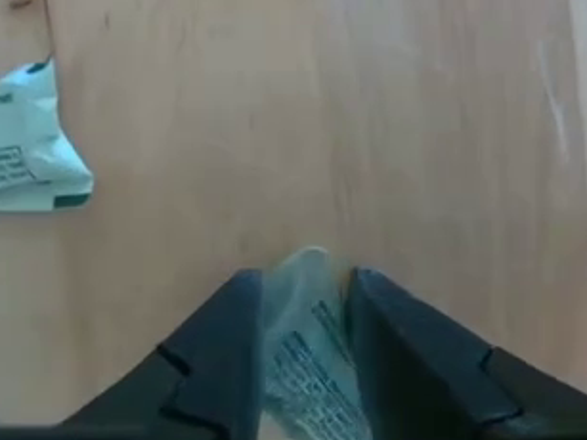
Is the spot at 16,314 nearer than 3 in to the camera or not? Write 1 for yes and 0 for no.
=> 0
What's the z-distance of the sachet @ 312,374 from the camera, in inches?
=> 4.3 in.
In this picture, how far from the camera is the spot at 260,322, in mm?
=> 92 mm.
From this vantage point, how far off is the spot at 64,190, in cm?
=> 10.2 cm.
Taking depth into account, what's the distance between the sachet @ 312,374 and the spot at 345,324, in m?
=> 0.010 m.
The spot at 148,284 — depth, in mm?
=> 107 mm.
